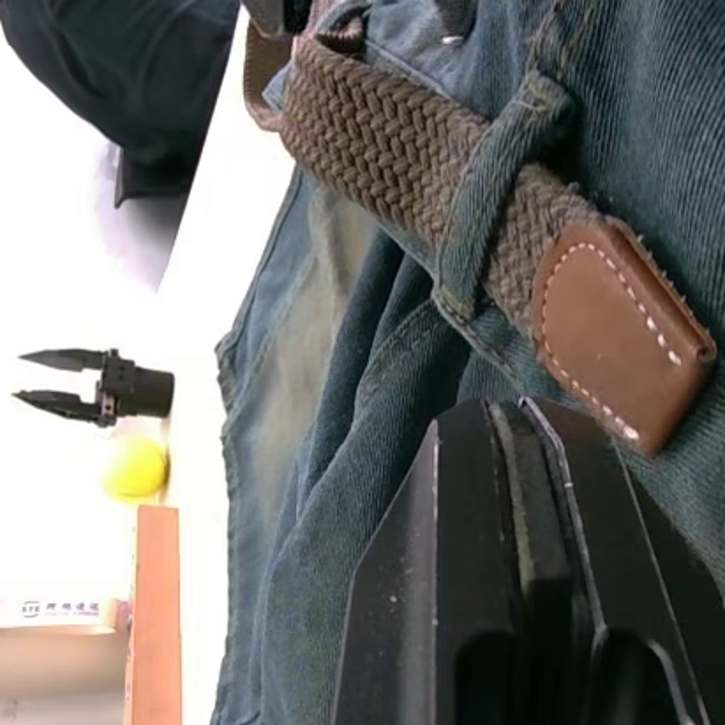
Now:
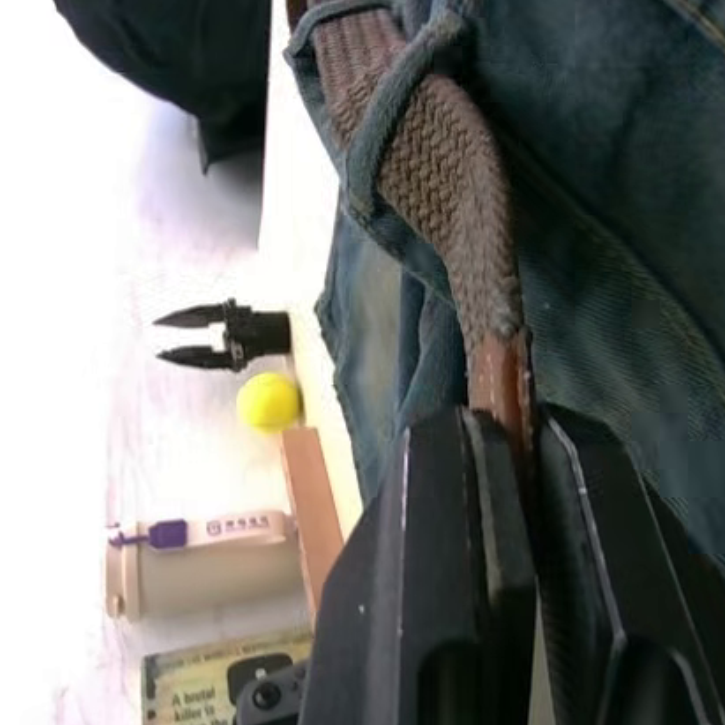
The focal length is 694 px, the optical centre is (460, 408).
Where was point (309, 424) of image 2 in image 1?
[170, 503]
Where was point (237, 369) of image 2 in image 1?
[103, 424]
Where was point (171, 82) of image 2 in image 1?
[100, 109]
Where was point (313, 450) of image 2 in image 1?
[169, 533]
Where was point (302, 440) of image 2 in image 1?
[159, 519]
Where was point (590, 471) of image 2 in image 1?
on the gripper
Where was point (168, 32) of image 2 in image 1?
[110, 62]
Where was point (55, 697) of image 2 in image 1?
out of view
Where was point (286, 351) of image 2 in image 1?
[163, 415]
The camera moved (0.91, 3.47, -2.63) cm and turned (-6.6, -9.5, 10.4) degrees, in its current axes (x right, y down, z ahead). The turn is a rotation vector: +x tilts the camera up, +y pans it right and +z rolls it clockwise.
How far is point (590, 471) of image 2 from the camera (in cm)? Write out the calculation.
Same point in image 1: it moves with the camera, so can't triangulate
Depth by eye ≈ 7.3 cm
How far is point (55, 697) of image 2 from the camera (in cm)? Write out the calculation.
Same point in image 1: out of view, so can't triangulate
Depth by eye ≈ 60.0 cm
